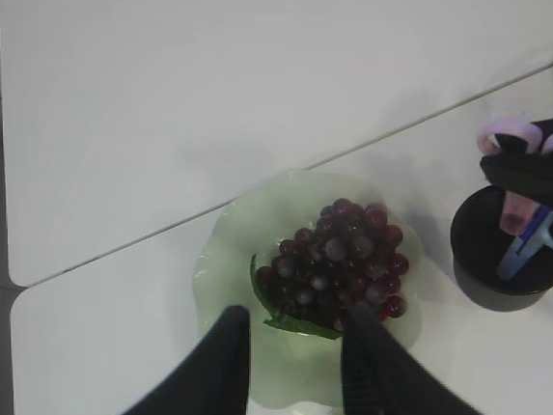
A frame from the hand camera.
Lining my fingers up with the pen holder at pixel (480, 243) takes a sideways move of 15 cm to the right.
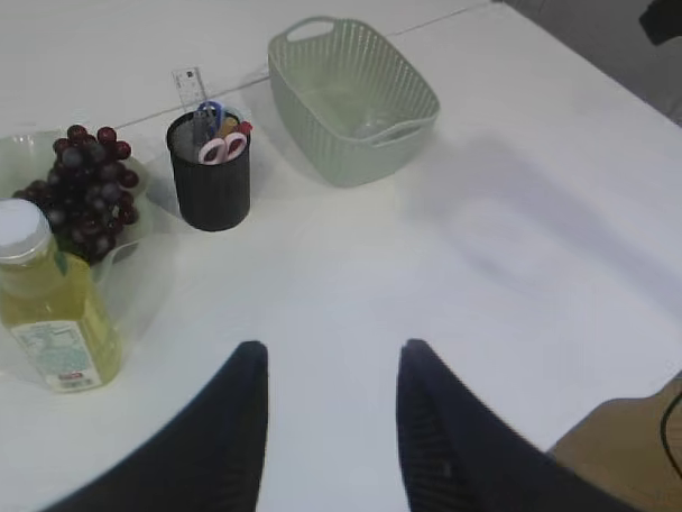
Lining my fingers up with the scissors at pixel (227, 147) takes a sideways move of 10 cm to the left.
